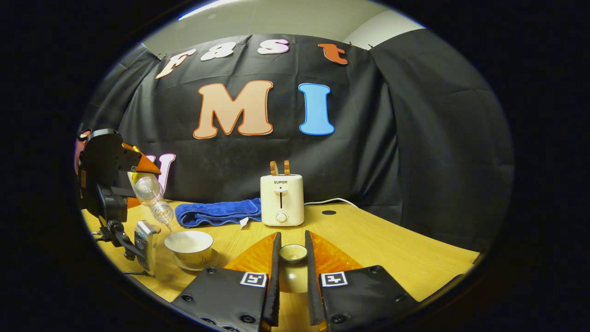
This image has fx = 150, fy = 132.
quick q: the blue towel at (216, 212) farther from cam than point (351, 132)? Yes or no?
no
